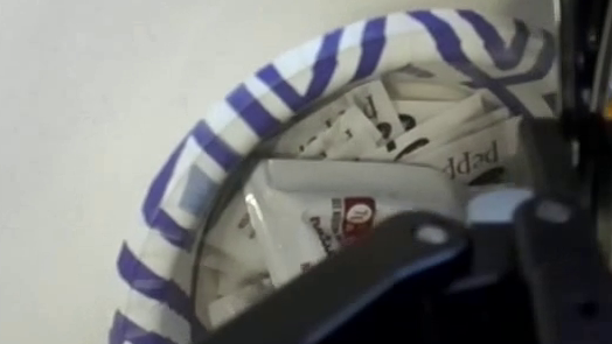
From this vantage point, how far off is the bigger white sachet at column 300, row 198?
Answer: About 21.5 cm from the camera.
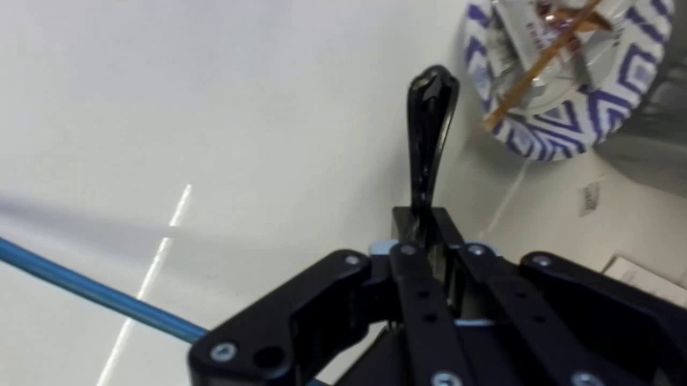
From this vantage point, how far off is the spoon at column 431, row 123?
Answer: About 15.3 cm from the camera.
